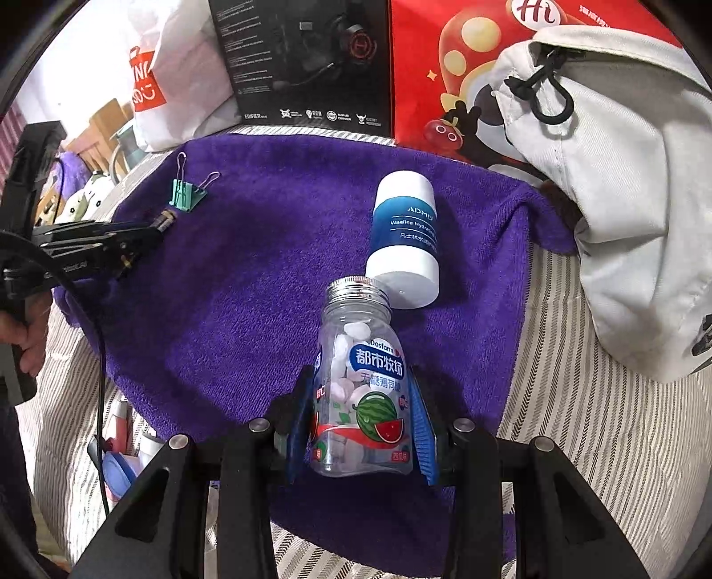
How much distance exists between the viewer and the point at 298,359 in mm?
134

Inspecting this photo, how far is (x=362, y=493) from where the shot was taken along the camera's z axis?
95 millimetres

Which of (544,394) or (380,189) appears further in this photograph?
(380,189)

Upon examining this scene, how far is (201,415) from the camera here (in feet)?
0.384

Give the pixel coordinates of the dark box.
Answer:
(311,63)

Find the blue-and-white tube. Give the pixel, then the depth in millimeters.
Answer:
(405, 236), 122 millimeters

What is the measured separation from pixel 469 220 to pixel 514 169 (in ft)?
0.286

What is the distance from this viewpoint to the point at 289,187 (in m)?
0.196

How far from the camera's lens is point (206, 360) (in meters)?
0.136

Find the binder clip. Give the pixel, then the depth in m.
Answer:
(187, 194), 0.194 m

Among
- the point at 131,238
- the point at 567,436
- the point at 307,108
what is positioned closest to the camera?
the point at 567,436

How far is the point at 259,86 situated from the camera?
0.224 meters

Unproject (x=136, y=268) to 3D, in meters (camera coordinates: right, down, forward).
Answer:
(-0.194, -0.030, 0.176)

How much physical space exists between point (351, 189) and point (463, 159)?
0.104 meters

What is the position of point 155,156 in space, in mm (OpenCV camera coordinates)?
(-339, -241, 305)

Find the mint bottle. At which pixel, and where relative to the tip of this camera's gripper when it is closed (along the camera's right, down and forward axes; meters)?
(361,383), offset (-0.001, -0.008, -0.035)

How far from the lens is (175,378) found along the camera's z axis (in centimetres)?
13.1

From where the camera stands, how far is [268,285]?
0.511 feet

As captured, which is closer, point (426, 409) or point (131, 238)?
point (426, 409)

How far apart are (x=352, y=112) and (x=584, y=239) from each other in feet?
0.762

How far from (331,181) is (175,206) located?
15.6 centimetres
